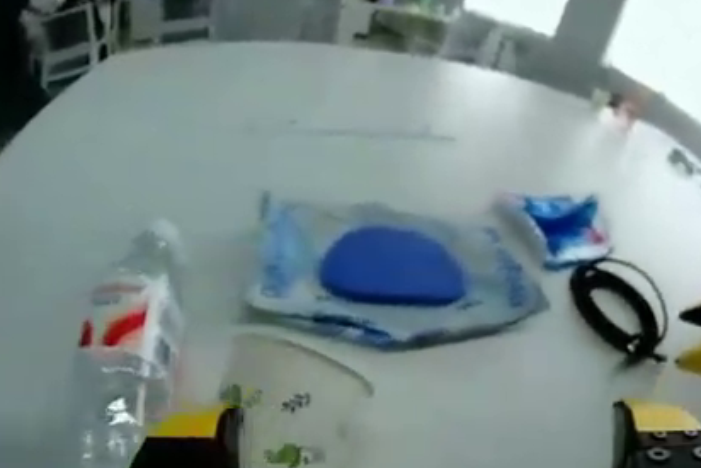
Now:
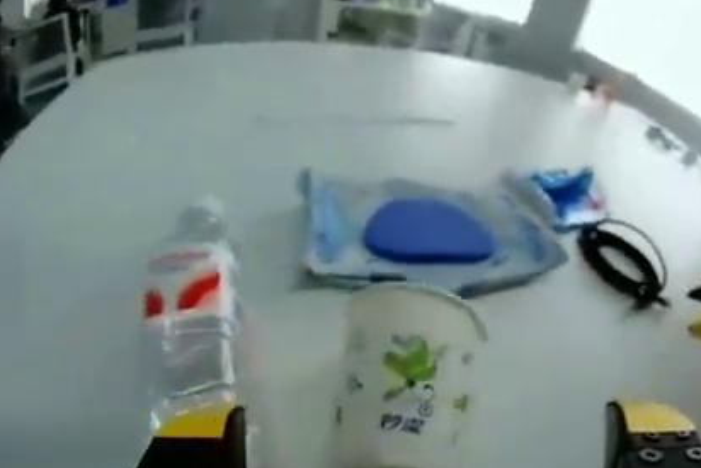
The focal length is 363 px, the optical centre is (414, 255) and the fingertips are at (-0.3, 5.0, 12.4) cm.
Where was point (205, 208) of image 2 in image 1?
[156, 233]
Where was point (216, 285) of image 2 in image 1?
[142, 323]
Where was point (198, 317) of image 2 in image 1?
[121, 355]
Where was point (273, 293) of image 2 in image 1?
[218, 324]
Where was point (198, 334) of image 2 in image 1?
[118, 371]
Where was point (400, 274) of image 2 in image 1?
[348, 317]
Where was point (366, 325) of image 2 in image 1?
[245, 383]
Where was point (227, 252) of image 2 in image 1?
[163, 286]
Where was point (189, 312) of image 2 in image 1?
[113, 349]
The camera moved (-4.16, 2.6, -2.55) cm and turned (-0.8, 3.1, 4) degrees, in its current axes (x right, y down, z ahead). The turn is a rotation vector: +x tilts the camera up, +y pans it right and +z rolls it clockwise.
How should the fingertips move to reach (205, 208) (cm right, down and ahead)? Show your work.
In image 1: (156, 233)
Lens distortion: too large to triangulate
Estimated depth ≈ 20.8 cm
Right of the camera ≈ -13.7 cm
Down from the camera ≈ -3.1 cm
From the fingertips = (right, down, depth) - fingertips = (-13.7, -3.1, 20.8) - (-0.3, 5.0, 12.4) = (-13.4, -8.1, 8.4) cm
Is that point where the fingertips would close? no
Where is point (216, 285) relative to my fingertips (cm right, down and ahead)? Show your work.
In image 1: (142, 323)
Lens distortion: too large to triangulate
Estimated depth ≈ 15.5 cm
Right of the camera ≈ -9.5 cm
Down from the camera ≈ 1.4 cm
From the fingertips = (right, down, depth) - fingertips = (-9.5, 1.4, 15.5) - (-0.3, 5.0, 12.4) = (-9.2, -3.6, 3.1) cm
Is that point where the fingertips would close? no
